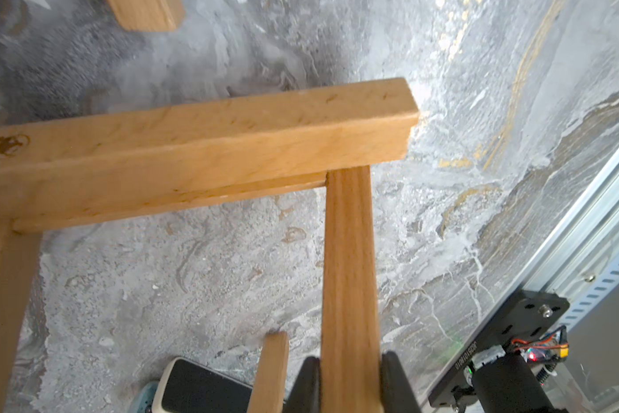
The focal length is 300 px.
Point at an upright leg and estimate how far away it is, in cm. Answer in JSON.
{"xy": [348, 270], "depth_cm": 10.1}
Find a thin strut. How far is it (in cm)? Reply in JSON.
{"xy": [267, 385], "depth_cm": 19.9}
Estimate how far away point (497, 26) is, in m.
0.151
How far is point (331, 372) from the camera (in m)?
0.085
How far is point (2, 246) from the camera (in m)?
0.111
